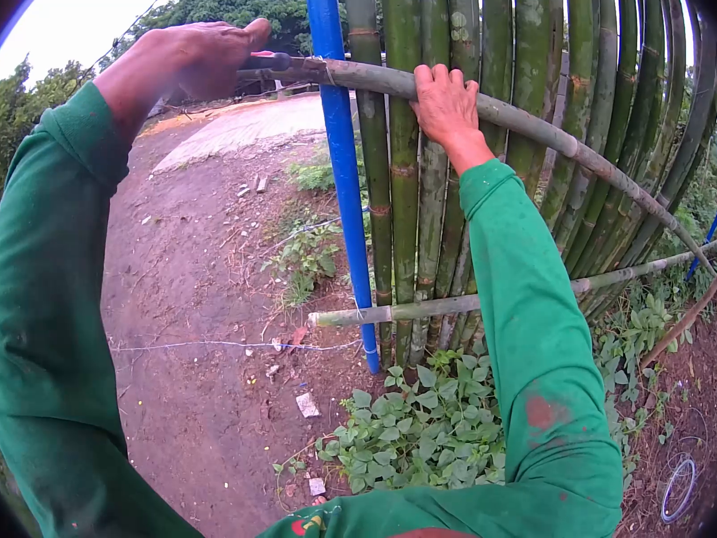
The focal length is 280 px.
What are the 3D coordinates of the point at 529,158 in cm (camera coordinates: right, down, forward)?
(33.4, -21.6, 43.3)

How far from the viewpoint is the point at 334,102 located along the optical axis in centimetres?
38.1

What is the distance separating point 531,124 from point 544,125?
0.089 feet

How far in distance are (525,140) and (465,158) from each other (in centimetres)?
24.0

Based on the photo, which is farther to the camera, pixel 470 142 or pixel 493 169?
pixel 470 142

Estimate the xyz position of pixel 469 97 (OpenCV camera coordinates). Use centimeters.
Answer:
(15.2, -23.5, 30.2)

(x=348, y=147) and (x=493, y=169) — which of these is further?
(x=348, y=147)

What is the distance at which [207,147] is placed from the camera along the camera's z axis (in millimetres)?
3308

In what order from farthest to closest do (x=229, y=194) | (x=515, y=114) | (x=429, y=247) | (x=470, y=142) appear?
(x=229, y=194) > (x=429, y=247) > (x=515, y=114) > (x=470, y=142)

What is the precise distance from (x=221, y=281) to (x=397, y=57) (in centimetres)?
179.1

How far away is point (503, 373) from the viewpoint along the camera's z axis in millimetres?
216

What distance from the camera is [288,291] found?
1.635 m

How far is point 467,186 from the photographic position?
0.287m

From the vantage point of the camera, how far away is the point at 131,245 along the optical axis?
6.624 feet

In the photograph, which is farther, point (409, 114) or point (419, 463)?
point (419, 463)

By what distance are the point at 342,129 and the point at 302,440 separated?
129.7 cm

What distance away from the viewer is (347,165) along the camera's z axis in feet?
1.556

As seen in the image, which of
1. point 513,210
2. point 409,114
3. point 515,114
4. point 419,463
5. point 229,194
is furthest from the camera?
point 229,194

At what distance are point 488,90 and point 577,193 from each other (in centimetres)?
39.8

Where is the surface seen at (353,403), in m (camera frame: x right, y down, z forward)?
(-0.021, 0.577, 1.085)

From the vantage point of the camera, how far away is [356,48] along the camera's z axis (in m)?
0.310

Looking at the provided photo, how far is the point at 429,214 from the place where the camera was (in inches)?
22.65

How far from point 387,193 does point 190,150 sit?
4.144 m
